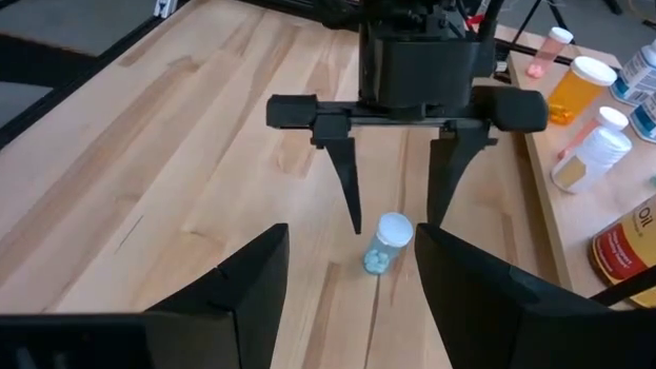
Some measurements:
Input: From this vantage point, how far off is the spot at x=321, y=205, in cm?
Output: 33cm
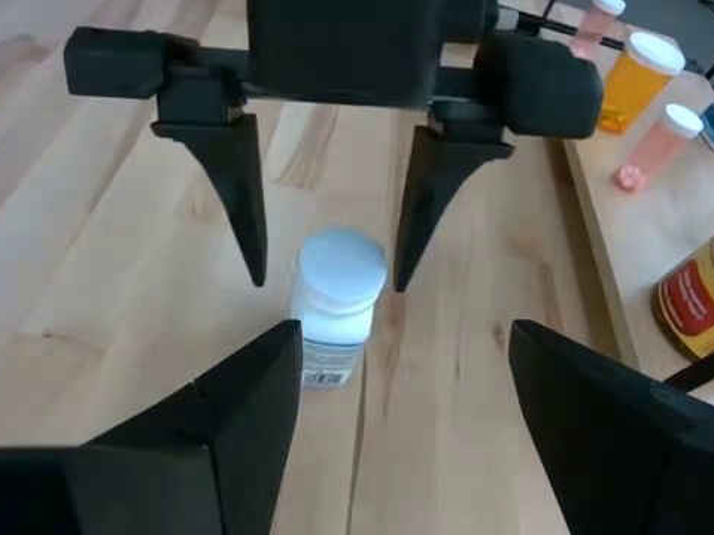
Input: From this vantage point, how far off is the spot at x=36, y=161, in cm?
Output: 31cm
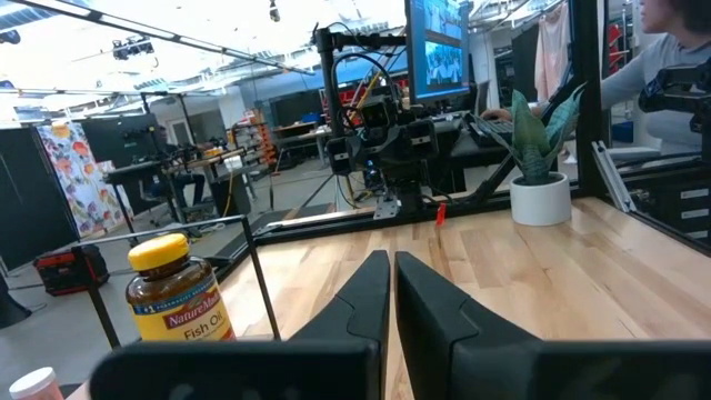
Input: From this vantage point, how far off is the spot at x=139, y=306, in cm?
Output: 29cm
